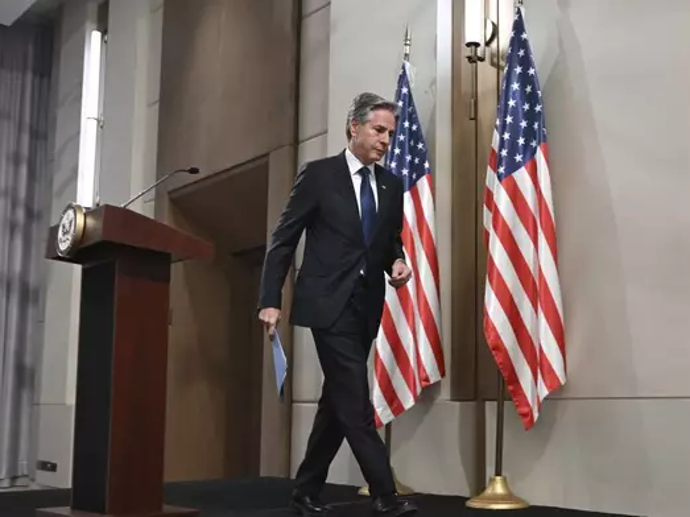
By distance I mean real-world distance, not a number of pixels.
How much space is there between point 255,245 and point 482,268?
8.95 feet

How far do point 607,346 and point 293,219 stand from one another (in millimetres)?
1406

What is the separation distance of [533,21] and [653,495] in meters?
2.14

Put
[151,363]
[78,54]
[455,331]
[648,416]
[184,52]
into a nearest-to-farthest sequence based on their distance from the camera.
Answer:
[151,363] < [648,416] < [455,331] < [184,52] < [78,54]

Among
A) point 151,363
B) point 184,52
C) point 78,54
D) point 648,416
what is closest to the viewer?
point 151,363

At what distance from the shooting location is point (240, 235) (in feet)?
22.8

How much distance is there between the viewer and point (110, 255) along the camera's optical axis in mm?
3027

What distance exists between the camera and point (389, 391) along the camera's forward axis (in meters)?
4.40

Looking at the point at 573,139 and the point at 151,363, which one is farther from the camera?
the point at 573,139

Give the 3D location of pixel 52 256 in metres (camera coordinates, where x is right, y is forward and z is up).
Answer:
(-0.98, 3.24, 0.01)

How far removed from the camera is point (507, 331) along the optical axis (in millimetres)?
3968

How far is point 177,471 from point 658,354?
4003 mm

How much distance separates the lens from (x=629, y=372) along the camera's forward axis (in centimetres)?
377

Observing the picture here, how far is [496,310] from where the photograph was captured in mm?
3990

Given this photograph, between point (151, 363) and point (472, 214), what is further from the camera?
point (472, 214)

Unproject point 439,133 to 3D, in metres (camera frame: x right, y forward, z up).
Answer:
(0.46, 4.67, 0.60)

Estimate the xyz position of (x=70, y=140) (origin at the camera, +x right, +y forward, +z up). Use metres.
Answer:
(-2.40, 8.50, 1.03)

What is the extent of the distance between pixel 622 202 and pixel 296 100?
2560mm

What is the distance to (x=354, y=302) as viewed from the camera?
10.8 ft

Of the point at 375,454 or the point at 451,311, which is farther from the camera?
the point at 451,311

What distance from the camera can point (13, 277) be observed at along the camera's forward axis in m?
8.77

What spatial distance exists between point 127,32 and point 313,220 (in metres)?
4.95

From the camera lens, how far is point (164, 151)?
7.10 m
